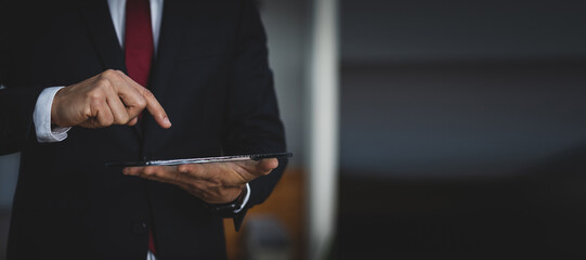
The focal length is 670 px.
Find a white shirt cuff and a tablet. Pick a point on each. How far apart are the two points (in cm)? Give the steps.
White shirt cuff: pixel (46, 118), depth: about 89.7 cm
Tablet: pixel (202, 159), depth: about 84.5 cm
Gap across the image: about 22.3 cm
Depth gap = 89.7 - 84.5 = 5.2 cm
Total distance = sqrt(gap across the image^2 + depth gap^2) = sqrt(22.3^2 + 5.2^2) = 22.9 cm
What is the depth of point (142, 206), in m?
1.064
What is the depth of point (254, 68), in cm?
119.7
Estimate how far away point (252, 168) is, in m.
0.926
